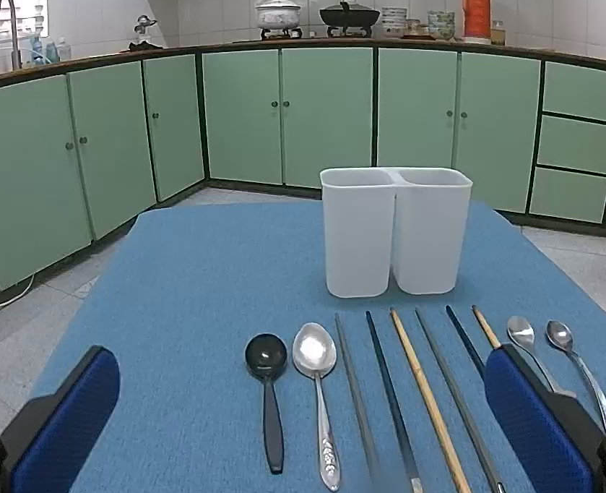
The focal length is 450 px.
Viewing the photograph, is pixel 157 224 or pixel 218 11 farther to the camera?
pixel 218 11

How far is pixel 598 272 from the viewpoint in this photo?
1437 mm

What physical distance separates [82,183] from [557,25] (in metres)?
2.37

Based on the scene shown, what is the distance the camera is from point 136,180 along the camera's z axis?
184.8 centimetres

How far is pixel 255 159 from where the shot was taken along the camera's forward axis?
223.8 cm

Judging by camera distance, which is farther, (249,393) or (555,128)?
(555,128)

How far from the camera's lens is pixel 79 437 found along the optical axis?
8.5cm

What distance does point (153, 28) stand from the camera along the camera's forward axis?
2361 millimetres

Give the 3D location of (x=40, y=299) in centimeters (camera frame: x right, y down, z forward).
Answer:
(-93.1, 19.6, 137.8)

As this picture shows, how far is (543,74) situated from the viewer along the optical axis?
60.19 inches

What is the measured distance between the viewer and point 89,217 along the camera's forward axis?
1608mm

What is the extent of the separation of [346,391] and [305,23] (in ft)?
8.02

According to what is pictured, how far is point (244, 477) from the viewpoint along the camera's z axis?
0.26 meters

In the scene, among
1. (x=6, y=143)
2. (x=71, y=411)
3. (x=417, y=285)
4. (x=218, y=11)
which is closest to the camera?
(x=71, y=411)

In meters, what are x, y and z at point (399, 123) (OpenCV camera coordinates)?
(0.423, -0.540, 1.873)

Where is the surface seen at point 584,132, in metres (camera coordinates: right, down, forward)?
(1.185, -0.468, 1.554)

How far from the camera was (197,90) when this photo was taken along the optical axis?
216.9 centimetres

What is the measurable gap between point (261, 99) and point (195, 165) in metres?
0.51

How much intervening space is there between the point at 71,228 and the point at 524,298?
1.57 metres

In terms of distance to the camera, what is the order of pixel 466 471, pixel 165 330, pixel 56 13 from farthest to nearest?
pixel 56 13, pixel 165 330, pixel 466 471

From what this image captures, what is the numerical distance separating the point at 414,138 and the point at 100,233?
1.39 metres

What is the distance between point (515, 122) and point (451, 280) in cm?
152.0

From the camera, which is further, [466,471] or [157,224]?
[157,224]
